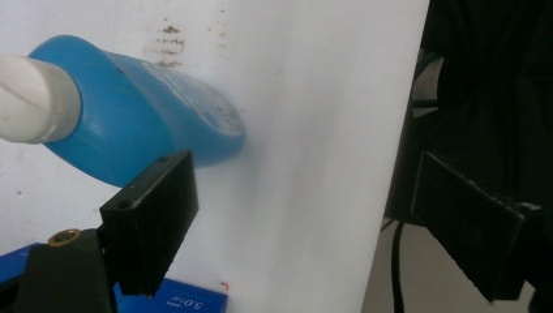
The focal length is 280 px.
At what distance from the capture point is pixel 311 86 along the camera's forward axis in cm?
27.1

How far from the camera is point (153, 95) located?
0.147 metres

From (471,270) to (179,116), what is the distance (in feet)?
0.490

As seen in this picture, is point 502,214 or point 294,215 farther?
point 294,215

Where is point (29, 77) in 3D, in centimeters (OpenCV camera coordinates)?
(-8.9, -2.8, 10.1)

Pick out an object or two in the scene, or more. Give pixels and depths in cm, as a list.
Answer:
- bottle (141,118): 13.2 cm

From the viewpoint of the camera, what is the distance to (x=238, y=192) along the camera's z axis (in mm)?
293

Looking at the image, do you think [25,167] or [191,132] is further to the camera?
[25,167]

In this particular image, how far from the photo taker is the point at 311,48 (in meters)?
0.267

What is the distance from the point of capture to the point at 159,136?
5.45 inches

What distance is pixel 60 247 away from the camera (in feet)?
0.207

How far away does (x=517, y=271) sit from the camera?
0.067 metres

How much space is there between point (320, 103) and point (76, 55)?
197mm

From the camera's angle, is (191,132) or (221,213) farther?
(221,213)

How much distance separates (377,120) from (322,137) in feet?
0.175

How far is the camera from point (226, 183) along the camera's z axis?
29.4cm

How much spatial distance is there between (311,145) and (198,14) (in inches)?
6.69

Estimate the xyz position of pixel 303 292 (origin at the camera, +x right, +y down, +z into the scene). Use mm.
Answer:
(28, 142, 295)
